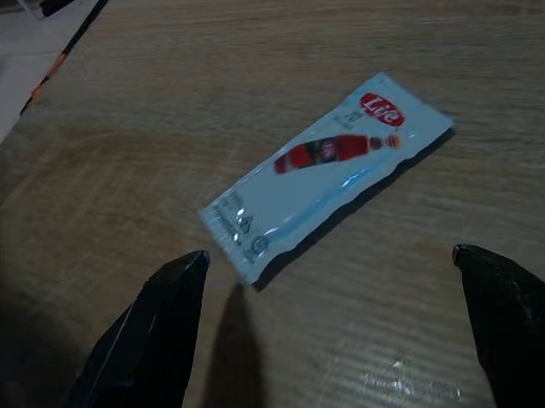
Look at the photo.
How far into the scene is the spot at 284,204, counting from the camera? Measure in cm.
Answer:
13 centimetres
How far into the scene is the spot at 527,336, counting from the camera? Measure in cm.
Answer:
7 centimetres
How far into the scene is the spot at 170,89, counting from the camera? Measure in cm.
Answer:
19 centimetres
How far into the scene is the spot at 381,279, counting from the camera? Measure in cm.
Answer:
11 centimetres
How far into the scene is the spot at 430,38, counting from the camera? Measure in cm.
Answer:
16 centimetres
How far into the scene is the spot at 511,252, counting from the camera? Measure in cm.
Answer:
11 centimetres
